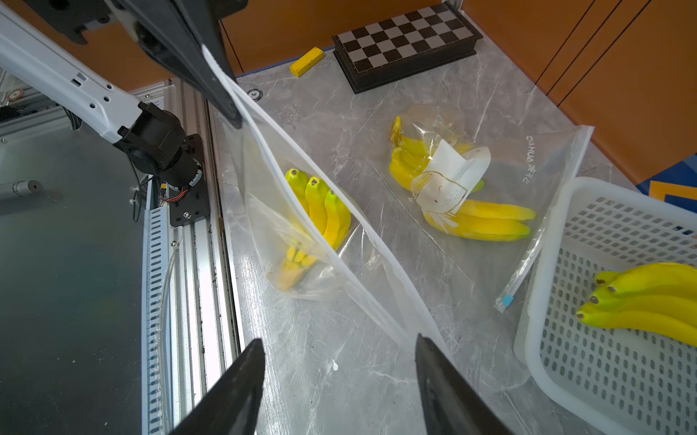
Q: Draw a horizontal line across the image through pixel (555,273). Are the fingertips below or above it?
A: below
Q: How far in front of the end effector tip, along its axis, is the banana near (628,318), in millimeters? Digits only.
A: 161
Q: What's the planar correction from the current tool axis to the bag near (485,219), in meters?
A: right by 0.225 / down by 0.094
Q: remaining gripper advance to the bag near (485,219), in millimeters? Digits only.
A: 280
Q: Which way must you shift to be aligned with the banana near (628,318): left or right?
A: right
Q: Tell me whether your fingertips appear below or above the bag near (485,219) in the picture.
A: below
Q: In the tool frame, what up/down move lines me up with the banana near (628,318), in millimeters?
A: down by 161
